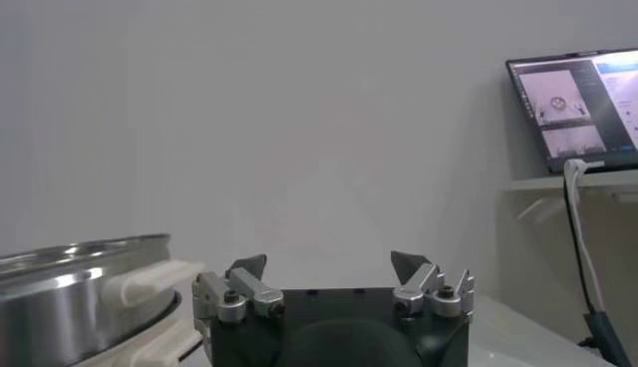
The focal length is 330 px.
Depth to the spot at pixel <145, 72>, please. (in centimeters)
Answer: 65.4 centimeters.
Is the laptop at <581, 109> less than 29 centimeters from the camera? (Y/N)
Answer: N.
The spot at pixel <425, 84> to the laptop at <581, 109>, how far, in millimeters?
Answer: 298 millimeters.
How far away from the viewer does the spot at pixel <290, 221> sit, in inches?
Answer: 25.6 inches.
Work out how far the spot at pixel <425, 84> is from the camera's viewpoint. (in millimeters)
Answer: 668 millimeters.
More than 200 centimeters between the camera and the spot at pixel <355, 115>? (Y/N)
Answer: N.
